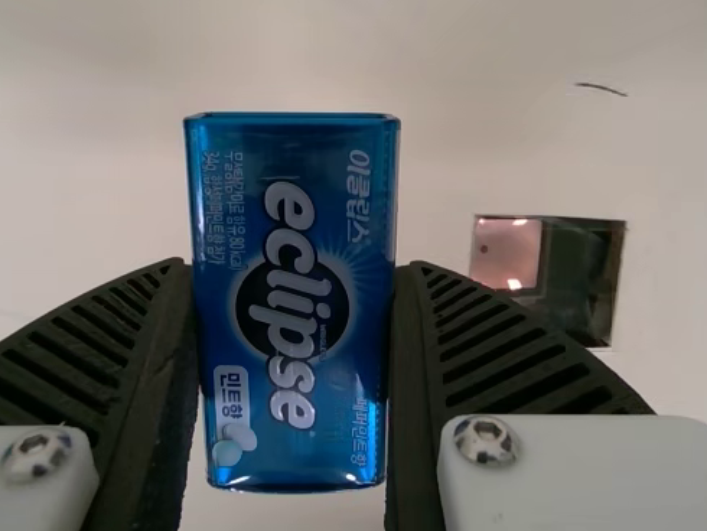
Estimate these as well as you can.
- The spot at (123, 139) and the blue box at (293, 198): which one is nearer to the camera?
- The blue box at (293, 198).
- Looking at this photo, what's the depth of the spot at (430, 293)? Roughly is fine.
- Approx. 4 inches.
- How far does the camera sit from the spot at (98, 277)? Roughly is fine.
- Approx. 9 inches.
